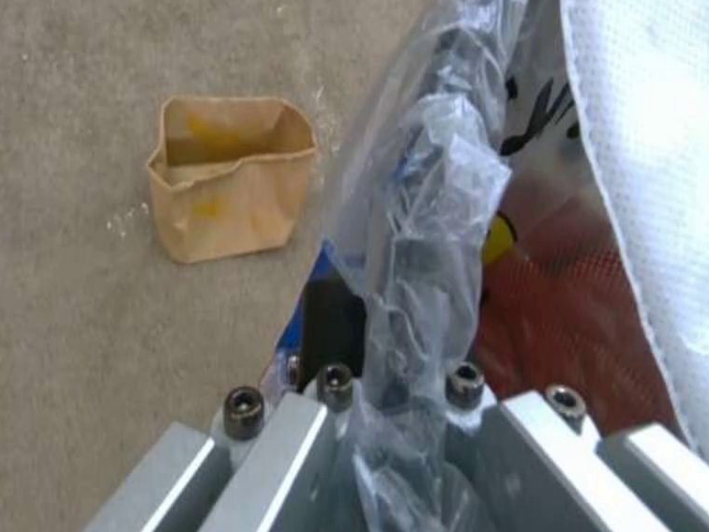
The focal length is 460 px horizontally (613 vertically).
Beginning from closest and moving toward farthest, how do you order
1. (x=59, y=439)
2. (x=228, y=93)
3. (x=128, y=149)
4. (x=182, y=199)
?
1. (x=59, y=439)
2. (x=182, y=199)
3. (x=128, y=149)
4. (x=228, y=93)

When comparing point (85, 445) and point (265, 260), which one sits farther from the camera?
point (265, 260)

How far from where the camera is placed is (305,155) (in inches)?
18.91

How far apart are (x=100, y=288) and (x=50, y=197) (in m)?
0.086

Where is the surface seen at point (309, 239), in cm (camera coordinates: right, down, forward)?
(-5.4, -2.4, 54.5)

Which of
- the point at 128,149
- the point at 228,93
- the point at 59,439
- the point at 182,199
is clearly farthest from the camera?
the point at 228,93

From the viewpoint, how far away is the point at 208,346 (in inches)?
17.50

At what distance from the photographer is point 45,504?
1.125ft

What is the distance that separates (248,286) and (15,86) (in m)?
0.281

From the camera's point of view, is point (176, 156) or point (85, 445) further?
point (176, 156)

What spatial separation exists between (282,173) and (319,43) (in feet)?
0.817

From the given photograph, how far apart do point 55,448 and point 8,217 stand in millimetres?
168

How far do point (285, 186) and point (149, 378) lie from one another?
0.199 meters

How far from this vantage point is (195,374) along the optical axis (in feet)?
1.410

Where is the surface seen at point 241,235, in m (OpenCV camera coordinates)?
(-0.121, -0.025, 0.483)

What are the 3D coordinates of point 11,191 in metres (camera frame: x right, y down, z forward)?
(-0.321, -0.052, 0.409)

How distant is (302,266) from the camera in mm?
527

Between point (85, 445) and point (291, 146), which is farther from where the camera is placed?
point (291, 146)

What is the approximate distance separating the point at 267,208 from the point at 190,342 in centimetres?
13.1

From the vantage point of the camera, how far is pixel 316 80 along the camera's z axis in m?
0.637

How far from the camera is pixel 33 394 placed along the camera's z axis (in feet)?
1.190

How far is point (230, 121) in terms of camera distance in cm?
47.6

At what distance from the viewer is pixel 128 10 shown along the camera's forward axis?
53.7 cm
